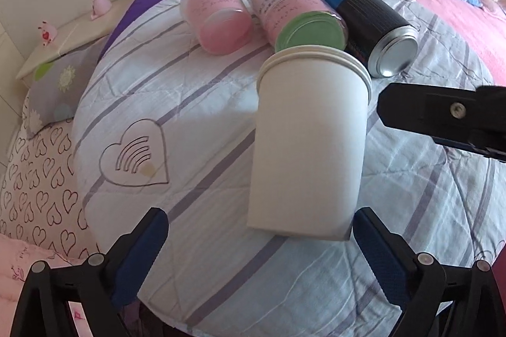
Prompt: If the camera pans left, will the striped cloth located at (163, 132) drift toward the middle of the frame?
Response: yes

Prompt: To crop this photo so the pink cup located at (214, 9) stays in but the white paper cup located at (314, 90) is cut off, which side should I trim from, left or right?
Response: right

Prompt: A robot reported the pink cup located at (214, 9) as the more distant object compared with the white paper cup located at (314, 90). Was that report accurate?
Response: yes

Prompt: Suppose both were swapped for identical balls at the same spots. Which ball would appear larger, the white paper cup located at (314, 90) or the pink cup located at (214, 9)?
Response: the white paper cup

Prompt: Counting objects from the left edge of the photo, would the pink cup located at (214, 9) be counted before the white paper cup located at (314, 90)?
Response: yes

